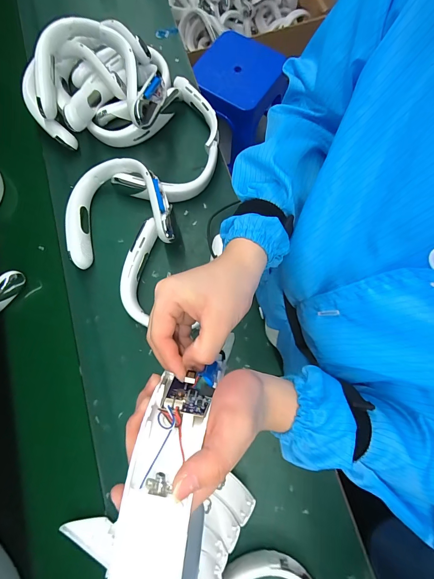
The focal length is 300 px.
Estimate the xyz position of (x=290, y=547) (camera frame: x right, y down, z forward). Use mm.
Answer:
(116, 412, 521)

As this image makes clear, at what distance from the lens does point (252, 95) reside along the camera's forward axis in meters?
1.03

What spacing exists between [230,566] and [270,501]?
0.342 feet

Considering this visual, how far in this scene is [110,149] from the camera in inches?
26.03

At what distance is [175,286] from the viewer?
0.24 meters

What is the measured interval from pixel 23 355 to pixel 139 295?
27.7 centimetres

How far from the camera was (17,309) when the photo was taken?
620 mm

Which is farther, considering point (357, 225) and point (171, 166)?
point (171, 166)

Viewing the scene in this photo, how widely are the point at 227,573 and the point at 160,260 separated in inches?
20.17

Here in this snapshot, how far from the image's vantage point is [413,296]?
217 millimetres

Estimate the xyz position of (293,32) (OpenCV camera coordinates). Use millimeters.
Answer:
(365, -1236, 1376)

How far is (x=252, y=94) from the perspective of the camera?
1.04m

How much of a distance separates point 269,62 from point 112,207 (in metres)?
0.89

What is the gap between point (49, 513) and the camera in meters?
0.58

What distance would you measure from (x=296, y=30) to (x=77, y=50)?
49.98 inches

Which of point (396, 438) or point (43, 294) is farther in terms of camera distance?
point (43, 294)

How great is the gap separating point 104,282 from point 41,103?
1.243 feet

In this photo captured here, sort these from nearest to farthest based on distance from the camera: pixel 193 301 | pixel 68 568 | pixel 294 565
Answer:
pixel 193 301
pixel 294 565
pixel 68 568

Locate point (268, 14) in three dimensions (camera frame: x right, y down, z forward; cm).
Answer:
(26.7, -142.1, 147.0)

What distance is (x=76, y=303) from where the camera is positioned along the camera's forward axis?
0.59 m

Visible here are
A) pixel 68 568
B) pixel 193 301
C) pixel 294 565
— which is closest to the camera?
pixel 193 301

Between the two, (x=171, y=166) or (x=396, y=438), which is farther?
(x=171, y=166)

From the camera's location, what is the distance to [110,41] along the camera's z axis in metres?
0.60
